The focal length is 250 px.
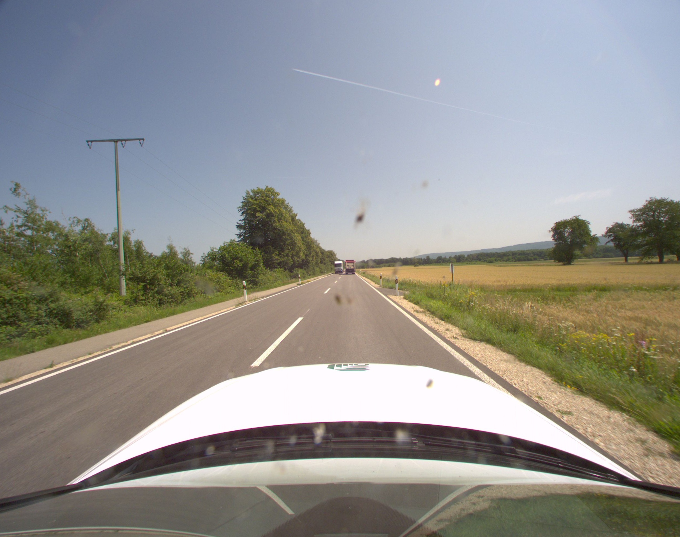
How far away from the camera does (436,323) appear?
705 cm

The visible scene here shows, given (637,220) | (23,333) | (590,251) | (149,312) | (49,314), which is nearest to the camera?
(23,333)

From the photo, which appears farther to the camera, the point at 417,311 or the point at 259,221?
the point at 259,221

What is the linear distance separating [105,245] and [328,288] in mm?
33816

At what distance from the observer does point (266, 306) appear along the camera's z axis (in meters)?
11.3

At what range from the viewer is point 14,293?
23.5ft

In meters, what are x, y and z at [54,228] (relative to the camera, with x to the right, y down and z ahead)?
(-29.38, -3.88, 25.76)

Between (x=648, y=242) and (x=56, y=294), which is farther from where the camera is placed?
(x=648, y=242)

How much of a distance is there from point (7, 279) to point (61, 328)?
205 centimetres

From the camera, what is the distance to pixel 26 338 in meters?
7.02

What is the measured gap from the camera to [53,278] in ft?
26.5

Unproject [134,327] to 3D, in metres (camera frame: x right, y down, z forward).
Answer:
(-7.59, 2.18, 9.20)

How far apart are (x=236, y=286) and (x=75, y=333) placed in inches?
608

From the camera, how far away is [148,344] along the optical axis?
5891 mm

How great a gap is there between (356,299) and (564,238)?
94796 millimetres

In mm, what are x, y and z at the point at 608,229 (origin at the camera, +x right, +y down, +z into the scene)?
(74758, -10541, 72079)

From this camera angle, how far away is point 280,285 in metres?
31.6

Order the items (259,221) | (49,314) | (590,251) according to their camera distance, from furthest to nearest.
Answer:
1. (590,251)
2. (259,221)
3. (49,314)

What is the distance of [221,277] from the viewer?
67.9 feet

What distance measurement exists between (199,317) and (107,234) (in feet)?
131

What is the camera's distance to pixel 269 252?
137 ft

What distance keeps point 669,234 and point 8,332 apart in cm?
8852

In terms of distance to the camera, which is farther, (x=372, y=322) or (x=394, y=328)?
(x=372, y=322)
